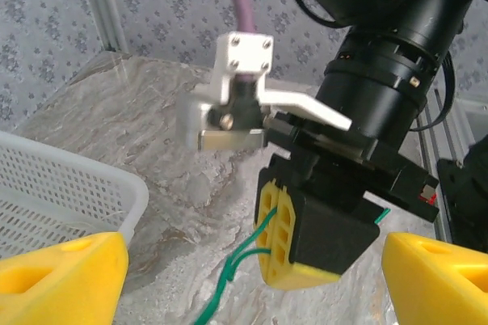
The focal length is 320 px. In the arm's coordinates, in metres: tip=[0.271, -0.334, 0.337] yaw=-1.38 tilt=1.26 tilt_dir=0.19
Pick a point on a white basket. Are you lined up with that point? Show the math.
White basket: at (52, 196)
Going straight down, the gripper lands: below the image
Error right in the image ≈ -0.274 m
Error up in the image ≈ 0.207 m
Image right, in the arm's axes = (cos(yaw), sin(yaw)) = (cos(-1.38), sin(-1.38)) = (0.190, -0.982)
Image up, in the arm's axes = (-sin(yaw), cos(yaw)) = (0.982, 0.190)
Move = error right × image right + error up × image up = -0.274 × (0.190, -0.982) + 0.207 × (0.982, 0.190) = (0.151, 0.308) m
New position = tip + move = (0.271, -0.334) + (0.151, 0.308) = (0.422, -0.026) m
Distance to move = √(0.151² + 0.308²) = 0.343 m
Lined up (within 0.02 m)? 0.343 ≥ 0.02, so no
